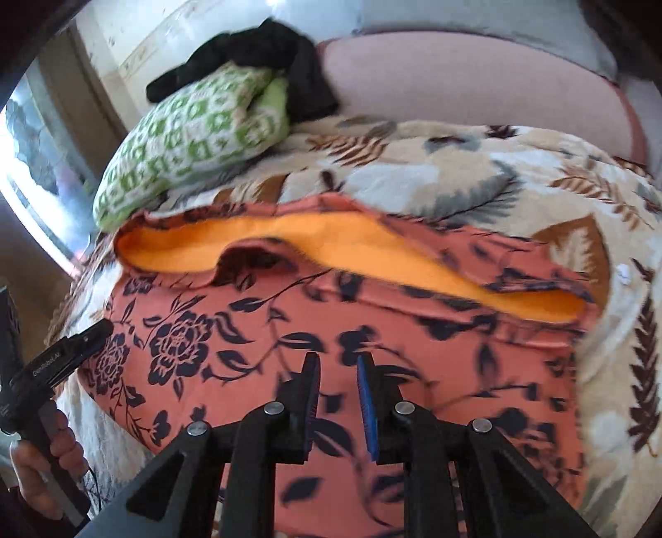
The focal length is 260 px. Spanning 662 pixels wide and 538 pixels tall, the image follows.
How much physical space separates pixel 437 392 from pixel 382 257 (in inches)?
3.65

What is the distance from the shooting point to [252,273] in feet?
0.625

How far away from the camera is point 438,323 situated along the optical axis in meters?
0.137

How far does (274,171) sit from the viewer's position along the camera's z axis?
0.342m

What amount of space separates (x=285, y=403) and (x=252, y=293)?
0.112m

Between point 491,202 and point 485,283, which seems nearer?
point 485,283

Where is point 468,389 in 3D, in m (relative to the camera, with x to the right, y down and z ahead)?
(0.069, 0.051, 0.111)

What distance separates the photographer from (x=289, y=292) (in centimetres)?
17.2

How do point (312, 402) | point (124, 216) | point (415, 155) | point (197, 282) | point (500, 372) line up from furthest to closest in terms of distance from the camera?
point (124, 216)
point (415, 155)
point (197, 282)
point (500, 372)
point (312, 402)

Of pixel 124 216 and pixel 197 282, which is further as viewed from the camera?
pixel 124 216

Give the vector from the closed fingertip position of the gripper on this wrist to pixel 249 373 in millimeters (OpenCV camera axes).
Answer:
(-52, 12, 9)

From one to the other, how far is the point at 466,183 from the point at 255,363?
261 millimetres

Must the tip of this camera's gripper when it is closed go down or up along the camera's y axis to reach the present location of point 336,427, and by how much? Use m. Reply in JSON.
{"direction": "down", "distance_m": 0.030}

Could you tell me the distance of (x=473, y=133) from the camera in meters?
0.290

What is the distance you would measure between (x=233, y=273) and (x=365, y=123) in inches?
12.92

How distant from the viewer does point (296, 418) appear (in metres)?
0.076

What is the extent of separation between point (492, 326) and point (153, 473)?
0.550 ft

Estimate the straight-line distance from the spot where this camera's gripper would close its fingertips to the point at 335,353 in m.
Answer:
0.008

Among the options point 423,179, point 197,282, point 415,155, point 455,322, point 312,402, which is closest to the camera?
point 312,402

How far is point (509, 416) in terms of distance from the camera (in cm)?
9.5

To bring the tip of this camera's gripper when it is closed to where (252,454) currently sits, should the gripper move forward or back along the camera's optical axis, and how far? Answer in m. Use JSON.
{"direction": "back", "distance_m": 0.073}

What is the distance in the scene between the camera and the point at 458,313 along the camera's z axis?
0.136 metres

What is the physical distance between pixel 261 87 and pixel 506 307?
51.9cm

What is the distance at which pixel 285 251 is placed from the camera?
182 millimetres

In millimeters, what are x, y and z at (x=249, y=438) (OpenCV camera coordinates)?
(-25, 43, 62)

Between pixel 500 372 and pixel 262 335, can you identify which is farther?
pixel 262 335

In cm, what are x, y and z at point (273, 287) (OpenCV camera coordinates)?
(-4.4, -0.3, 17.8)
